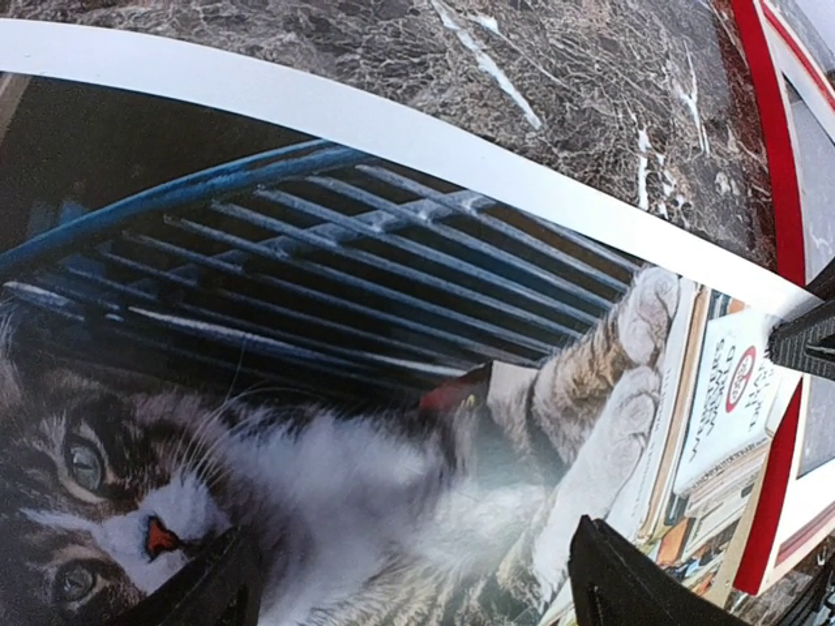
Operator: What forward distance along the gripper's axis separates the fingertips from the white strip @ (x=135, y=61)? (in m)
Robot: About 0.045 metres along the axis.
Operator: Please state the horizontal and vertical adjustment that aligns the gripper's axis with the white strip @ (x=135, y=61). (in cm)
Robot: You'd move 7.3 centimetres to the left and 11.1 centimetres up.
